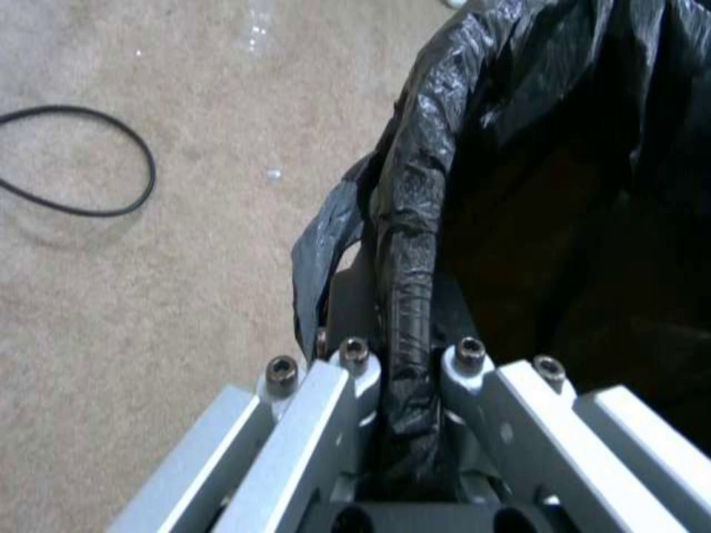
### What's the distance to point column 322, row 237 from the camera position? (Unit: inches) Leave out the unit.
5.6

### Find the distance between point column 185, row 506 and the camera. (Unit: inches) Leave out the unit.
2.5

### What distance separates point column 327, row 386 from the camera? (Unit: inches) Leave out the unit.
3.3

